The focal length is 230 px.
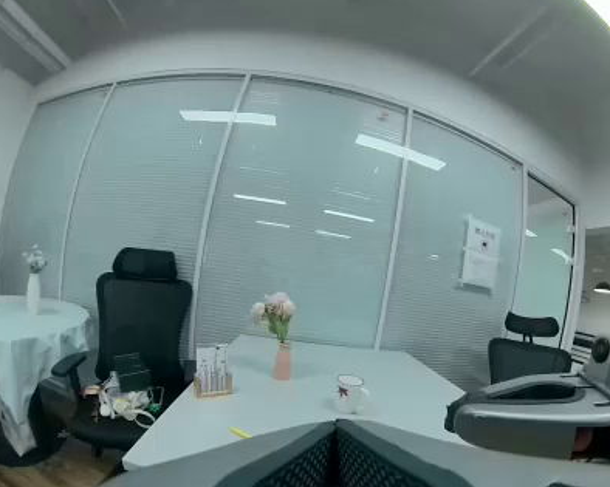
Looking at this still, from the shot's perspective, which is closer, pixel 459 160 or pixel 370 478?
pixel 370 478

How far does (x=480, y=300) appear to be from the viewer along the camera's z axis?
4.434 ft

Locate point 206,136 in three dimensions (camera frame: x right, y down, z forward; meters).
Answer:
(-0.622, -0.690, 1.464)

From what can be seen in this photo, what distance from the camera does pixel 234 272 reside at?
1.34 metres

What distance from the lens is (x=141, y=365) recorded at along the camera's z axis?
3.034ft

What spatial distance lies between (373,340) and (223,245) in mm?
1063

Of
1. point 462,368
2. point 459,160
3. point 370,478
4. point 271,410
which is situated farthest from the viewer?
point 459,160

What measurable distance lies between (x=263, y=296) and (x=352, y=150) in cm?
104.6

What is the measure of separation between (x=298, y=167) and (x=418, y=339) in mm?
1320

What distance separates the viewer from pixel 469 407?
0.301ft

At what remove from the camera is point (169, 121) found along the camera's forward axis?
1482mm

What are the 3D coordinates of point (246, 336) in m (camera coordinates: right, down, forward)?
(-0.337, 0.505, 1.228)

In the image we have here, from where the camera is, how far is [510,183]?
151.2cm

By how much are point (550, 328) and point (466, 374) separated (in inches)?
26.86

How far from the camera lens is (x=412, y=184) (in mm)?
1449

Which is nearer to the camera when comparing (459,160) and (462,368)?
(462,368)

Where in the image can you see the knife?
(237, 433)

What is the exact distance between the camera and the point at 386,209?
1415 mm
